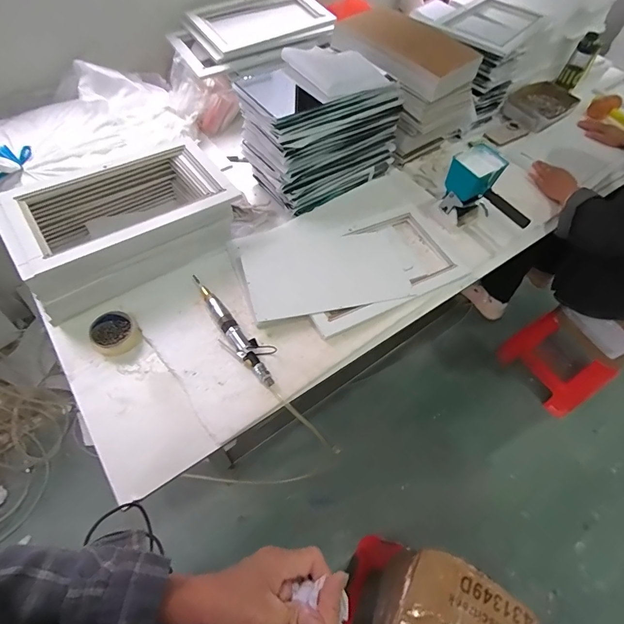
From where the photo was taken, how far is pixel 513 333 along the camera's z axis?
172.5 centimetres

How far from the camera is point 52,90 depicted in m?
1.177

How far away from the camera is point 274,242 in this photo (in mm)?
911

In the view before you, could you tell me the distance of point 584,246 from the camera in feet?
3.413

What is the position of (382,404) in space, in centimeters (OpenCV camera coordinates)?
(28.7, 38.1, 157.7)

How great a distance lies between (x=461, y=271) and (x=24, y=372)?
70.05 inches

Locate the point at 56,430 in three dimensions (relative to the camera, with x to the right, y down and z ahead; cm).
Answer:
(-102.5, 47.7, 154.0)

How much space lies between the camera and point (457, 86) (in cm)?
103.3

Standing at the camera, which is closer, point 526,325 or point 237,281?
point 237,281

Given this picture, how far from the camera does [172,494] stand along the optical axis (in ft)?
4.515

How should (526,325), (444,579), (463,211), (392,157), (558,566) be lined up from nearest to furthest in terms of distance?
(444,579) < (463,211) < (392,157) < (558,566) < (526,325)

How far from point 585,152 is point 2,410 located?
89.68 inches

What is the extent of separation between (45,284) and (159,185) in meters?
0.375

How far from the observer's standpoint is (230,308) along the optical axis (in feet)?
2.780

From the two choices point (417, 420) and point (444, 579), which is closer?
point (444, 579)

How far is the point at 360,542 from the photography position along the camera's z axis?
53.72 inches

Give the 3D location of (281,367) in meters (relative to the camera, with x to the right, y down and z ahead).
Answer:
(-0.062, 0.112, 0.768)

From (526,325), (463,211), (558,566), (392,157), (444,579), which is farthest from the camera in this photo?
(526,325)

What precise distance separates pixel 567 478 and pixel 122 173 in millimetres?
1900

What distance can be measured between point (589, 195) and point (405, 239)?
528 mm

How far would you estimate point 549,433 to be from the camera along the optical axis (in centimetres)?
167.3

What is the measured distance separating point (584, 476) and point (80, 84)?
2.263 m

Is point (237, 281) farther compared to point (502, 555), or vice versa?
point (502, 555)
